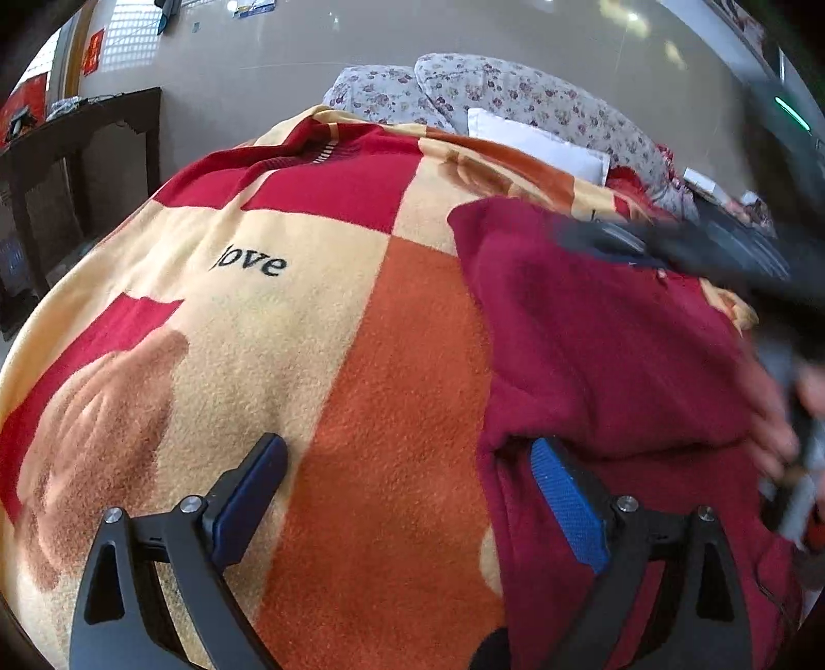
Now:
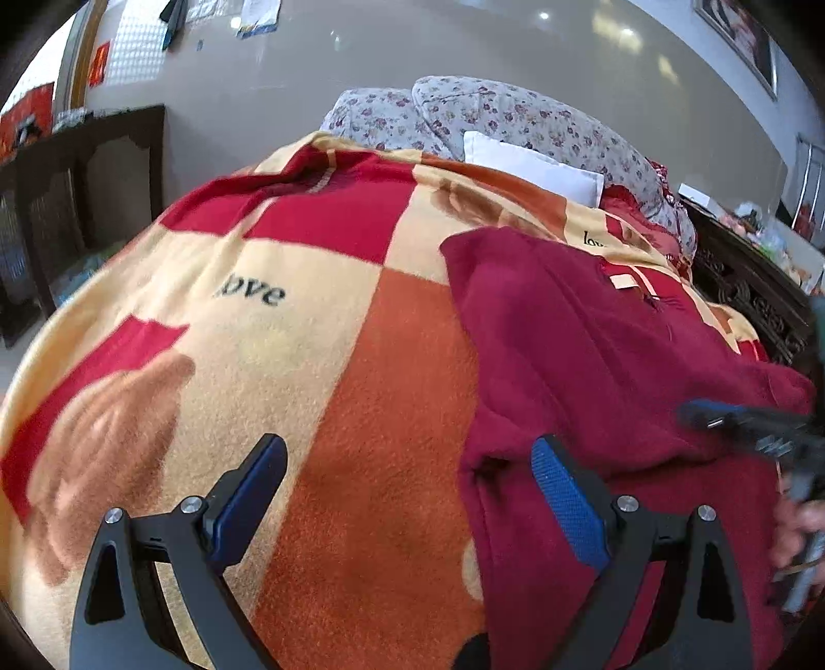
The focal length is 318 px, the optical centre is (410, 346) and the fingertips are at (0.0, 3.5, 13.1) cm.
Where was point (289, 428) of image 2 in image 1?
[291, 414]
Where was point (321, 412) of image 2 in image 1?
[326, 394]
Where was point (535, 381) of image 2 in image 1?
[555, 355]
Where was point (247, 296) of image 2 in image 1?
[245, 267]
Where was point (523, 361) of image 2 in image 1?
[539, 334]
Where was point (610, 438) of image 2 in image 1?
[630, 417]
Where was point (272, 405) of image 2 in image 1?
[273, 387]
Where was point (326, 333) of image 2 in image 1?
[331, 305]
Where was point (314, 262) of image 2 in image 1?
[317, 231]
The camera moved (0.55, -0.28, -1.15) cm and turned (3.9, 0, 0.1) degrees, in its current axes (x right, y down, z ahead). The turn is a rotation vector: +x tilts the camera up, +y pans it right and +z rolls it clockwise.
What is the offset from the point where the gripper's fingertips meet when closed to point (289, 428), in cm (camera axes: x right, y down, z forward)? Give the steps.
Match in image 1: (291, 414)
Lens distortion: small
Without the rotation = (291, 414) rotated by (-3.9, 0, -0.1) degrees = (289, 437)
Parallax in y = 437 - 428 = 9 px, too small to triangulate
Depth by eye ~ 12.4 cm
Right of the camera ~ -5.1 cm
Down from the camera ~ 3.5 cm
From the fingertips = (right, down, depth) - fingertips = (-5.1, 3.5, 12.4) - (0.0, 3.5, 13.1) = (-5.1, 0.0, -0.7) cm
Between the fingers? no
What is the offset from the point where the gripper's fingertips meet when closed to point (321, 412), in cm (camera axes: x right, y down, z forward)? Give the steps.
Match in image 1: (326, 394)
Lens distortion: small
Without the rotation = (326, 394) rotated by (-3.9, 0, -0.1) degrees = (325, 417)
Parallax in y = 417 - 412 = 5 px, too small to triangulate
Depth by eye ~ 13.5 cm
Right of the camera ~ -4.0 cm
Down from the camera ~ 2.9 cm
From the fingertips = (right, down, depth) - fingertips = (-4.0, 2.9, 13.5) - (0.0, 3.5, 13.1) = (-4.0, -0.6, 0.4) cm
Between the fingers? maybe
